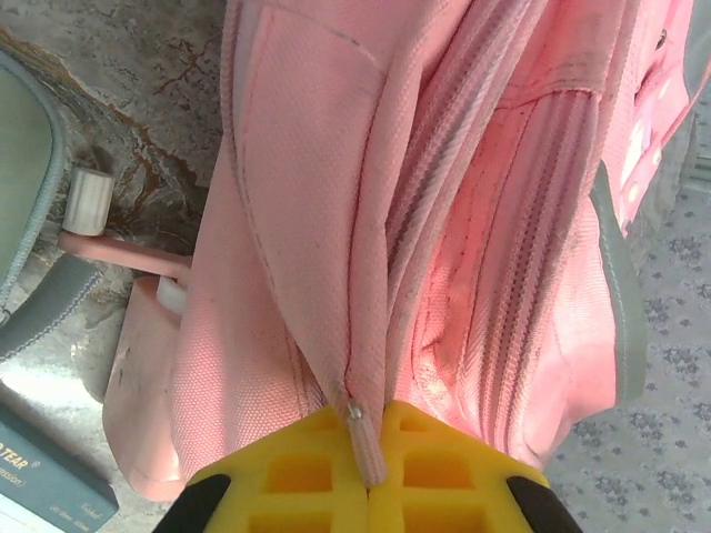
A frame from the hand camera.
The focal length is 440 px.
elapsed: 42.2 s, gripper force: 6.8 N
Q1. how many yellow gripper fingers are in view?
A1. two

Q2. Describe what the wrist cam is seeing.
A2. A yellow gripper is holding the zipper pull of a pink backpack, with a pink bottle-like item, a dark teal box and a green item on a marbled surface to the left.

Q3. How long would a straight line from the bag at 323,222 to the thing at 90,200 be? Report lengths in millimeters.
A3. Approximately 95 mm

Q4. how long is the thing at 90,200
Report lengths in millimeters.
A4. Approximately 21 mm

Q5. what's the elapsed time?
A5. 42.2 s

